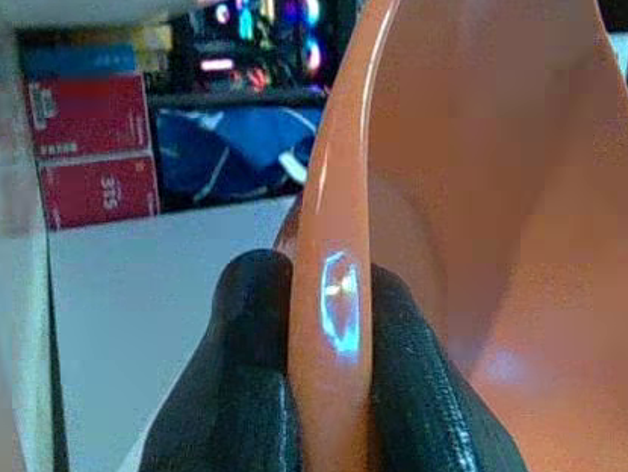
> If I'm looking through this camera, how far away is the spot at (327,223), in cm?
~7.1 cm
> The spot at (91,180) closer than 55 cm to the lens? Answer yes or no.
no
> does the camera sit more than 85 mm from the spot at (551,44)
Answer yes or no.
yes
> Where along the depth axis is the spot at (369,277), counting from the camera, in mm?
~71 mm
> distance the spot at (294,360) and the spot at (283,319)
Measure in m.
~0.007 m
